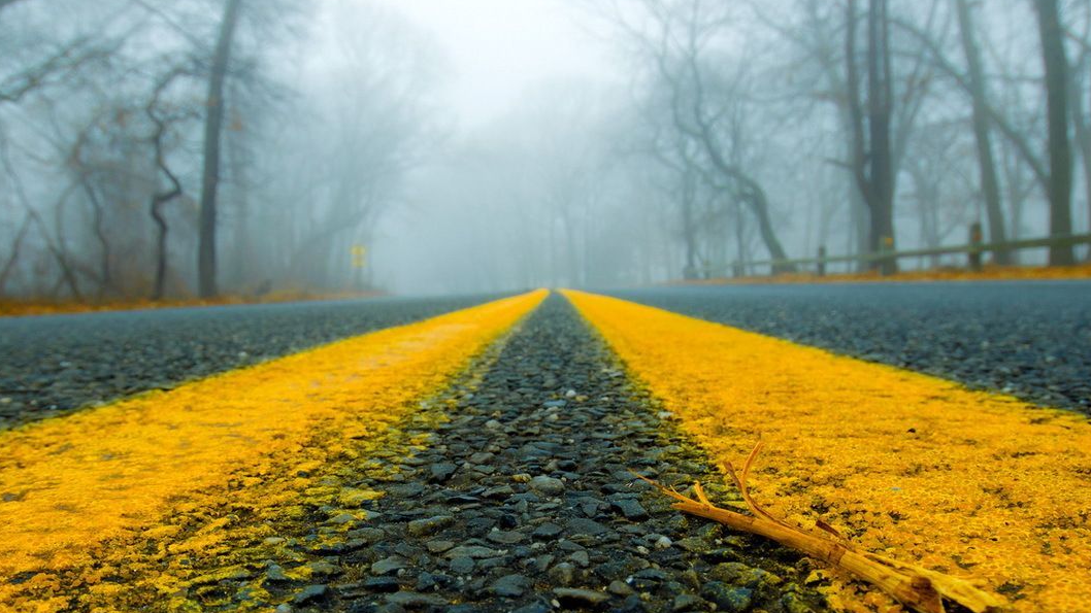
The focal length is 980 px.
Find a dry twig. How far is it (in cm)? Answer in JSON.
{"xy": [837, 551], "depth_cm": 14.5}
